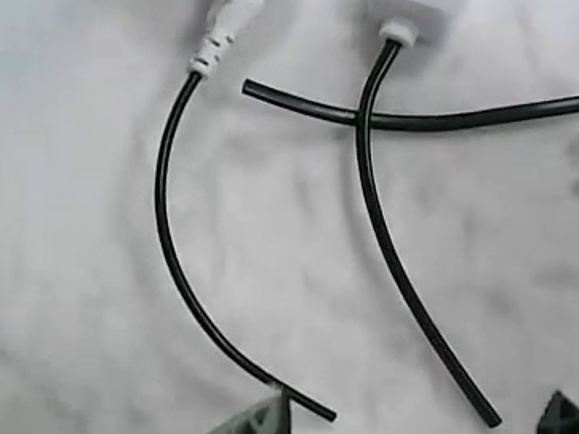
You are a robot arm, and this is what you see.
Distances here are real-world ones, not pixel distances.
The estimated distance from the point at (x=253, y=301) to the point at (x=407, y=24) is 3.9 in.
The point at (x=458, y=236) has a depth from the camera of 8.8 in.
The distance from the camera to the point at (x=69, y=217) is 9.7 in.
